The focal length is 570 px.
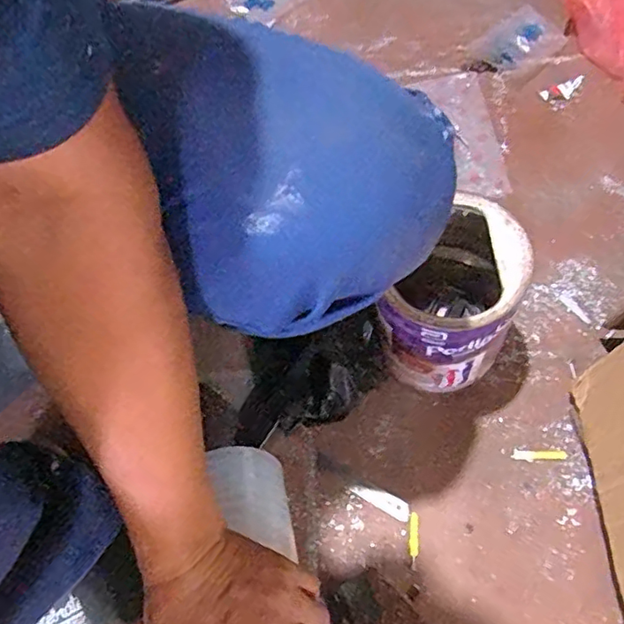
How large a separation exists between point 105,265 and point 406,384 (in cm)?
39.7

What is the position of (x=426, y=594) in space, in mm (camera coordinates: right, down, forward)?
(104, 258, 488)

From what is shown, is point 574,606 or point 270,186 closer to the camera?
point 270,186

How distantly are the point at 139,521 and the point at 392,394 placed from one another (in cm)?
31.9

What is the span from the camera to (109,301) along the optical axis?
25.2 cm

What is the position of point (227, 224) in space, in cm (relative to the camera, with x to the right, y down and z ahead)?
(-3.8, -3.9, 26.6)

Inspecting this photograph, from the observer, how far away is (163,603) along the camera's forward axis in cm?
34.7

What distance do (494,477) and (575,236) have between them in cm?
29.3

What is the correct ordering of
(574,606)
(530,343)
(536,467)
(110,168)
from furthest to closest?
(530,343) > (536,467) > (574,606) > (110,168)

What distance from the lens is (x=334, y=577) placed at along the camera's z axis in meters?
0.505

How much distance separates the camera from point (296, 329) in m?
0.314

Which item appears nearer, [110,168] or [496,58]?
[110,168]

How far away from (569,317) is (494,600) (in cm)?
29.5

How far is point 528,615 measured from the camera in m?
0.471

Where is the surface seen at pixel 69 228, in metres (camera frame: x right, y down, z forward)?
(-0.096, -0.032, 0.234)

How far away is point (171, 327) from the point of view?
0.286m

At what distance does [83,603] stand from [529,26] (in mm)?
820

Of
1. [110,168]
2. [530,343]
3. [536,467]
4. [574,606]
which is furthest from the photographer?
[530,343]

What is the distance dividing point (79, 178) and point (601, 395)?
1.509ft

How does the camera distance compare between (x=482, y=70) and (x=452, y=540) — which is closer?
(x=452, y=540)

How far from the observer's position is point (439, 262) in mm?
602

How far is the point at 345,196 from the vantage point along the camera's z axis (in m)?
0.256

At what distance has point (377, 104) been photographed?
272mm
